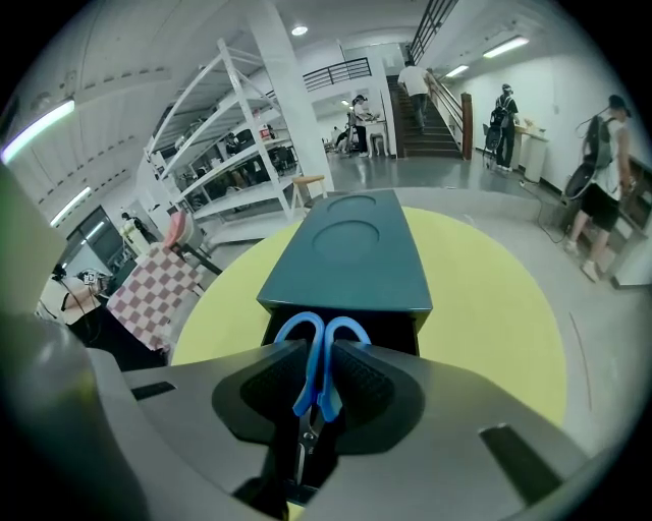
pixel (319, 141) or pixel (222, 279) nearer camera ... pixel (222, 279)
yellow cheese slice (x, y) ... yellow cheese slice not found
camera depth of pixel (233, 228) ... 2.16 metres
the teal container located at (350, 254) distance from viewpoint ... 0.15 metres
